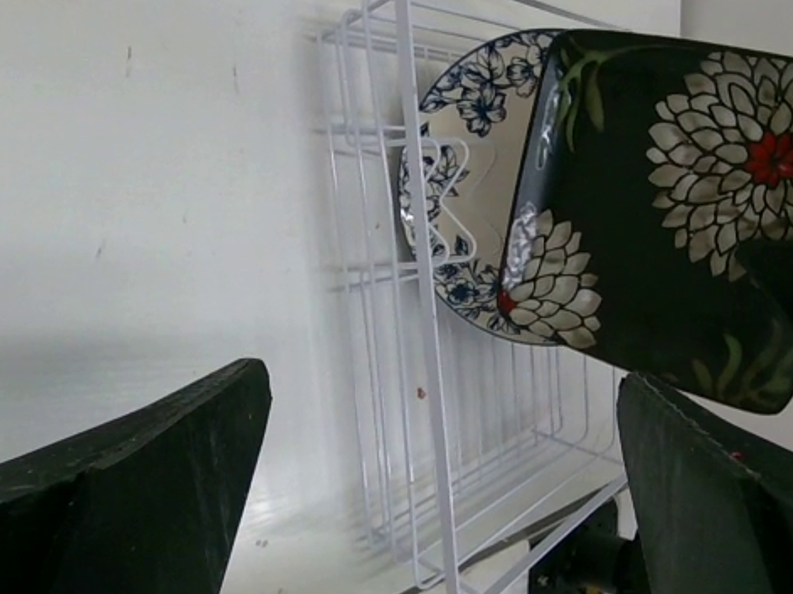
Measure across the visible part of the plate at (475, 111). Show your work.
Real size ≈ 20.3 cm
Edges: (486, 330), (489, 42)
Size in the image = √((489 − 486)² + (330 − 42)²) = 288 px
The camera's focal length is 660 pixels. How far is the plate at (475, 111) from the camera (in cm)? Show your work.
Depth = focal length × real size / size in the image = 660 × 20.3 / 288 = 46.5 cm
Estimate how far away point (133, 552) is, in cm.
9.1
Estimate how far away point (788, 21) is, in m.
0.886
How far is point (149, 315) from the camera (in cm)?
36.3
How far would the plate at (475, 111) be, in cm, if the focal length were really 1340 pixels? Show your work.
Depth = focal length × real size / size in the image = 1340 × 20.3 / 288 = 94.5 cm
